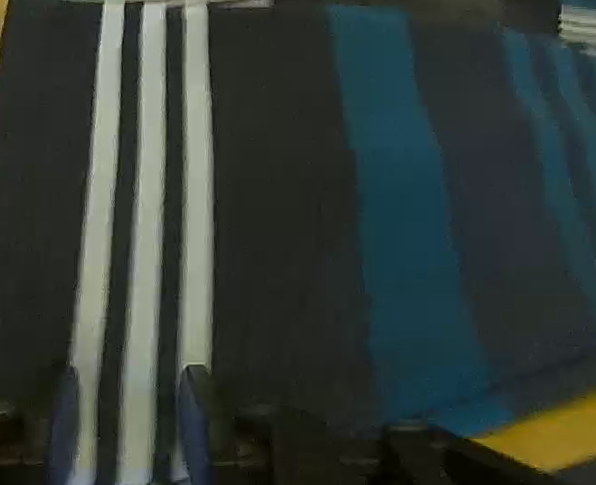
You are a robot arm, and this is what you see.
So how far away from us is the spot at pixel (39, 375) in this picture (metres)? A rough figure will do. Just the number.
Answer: 0.15
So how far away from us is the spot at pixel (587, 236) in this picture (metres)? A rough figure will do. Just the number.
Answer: 0.21
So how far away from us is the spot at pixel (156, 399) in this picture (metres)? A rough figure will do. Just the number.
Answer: 0.16
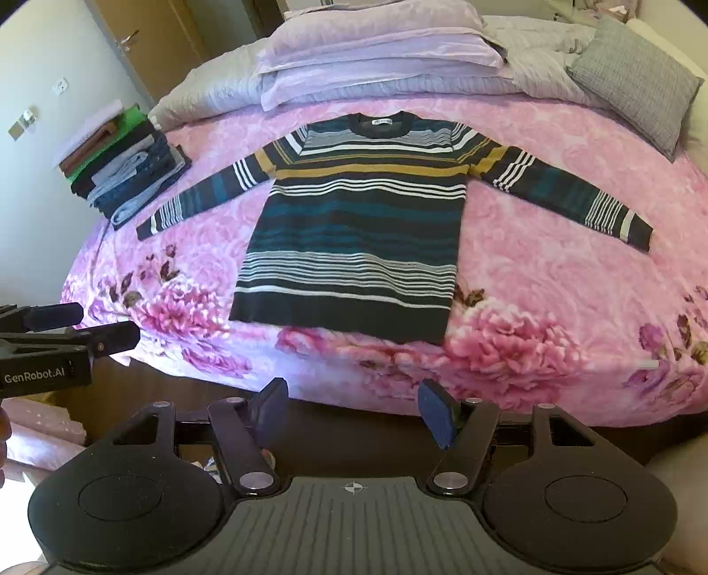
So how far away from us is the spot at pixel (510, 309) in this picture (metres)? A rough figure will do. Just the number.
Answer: 0.49
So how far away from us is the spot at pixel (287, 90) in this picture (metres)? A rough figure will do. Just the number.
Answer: 0.88
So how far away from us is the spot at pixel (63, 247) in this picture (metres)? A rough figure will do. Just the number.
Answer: 1.39
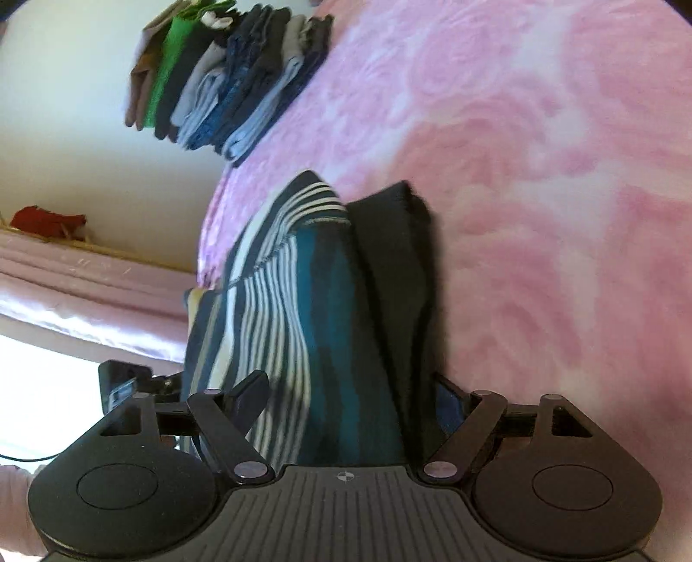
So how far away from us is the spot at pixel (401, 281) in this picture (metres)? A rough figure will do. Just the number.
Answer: 0.15
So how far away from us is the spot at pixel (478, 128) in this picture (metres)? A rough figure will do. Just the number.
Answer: 0.14
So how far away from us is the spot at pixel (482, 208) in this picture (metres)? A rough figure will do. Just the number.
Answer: 0.14
